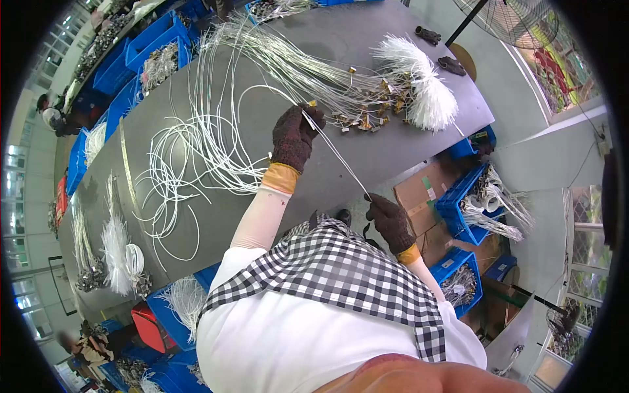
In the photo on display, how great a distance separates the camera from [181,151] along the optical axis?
2.261 feet

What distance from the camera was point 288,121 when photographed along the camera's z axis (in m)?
0.379

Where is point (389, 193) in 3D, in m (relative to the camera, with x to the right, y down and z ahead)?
(0.571, -0.040, 1.409)

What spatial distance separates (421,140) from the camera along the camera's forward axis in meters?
0.694

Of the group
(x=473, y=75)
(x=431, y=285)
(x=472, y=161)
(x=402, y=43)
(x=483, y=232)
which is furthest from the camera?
(x=472, y=161)

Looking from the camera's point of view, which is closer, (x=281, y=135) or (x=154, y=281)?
(x=281, y=135)

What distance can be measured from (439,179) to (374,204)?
128.9 cm

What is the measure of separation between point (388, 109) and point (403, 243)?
50.9 cm

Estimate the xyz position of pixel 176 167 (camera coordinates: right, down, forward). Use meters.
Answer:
(-0.552, -0.128, 0.682)

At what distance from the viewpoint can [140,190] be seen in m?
0.669

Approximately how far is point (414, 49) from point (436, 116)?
0.932 ft

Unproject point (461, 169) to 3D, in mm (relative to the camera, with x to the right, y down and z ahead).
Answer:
(1175, -225, 1249)

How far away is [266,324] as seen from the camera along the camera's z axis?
180mm

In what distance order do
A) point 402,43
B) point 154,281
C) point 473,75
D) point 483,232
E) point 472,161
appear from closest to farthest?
point 402,43, point 154,281, point 473,75, point 483,232, point 472,161

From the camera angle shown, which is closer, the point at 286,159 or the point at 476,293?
the point at 286,159

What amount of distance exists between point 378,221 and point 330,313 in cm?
28.1

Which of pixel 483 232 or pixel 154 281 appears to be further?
pixel 483 232

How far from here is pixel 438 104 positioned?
0.538 meters

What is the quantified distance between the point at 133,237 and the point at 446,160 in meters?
2.099

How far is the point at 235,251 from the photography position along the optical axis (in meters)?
0.349

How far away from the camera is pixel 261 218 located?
0.375 metres

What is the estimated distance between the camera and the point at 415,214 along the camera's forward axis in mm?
1367

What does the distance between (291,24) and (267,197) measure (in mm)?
875
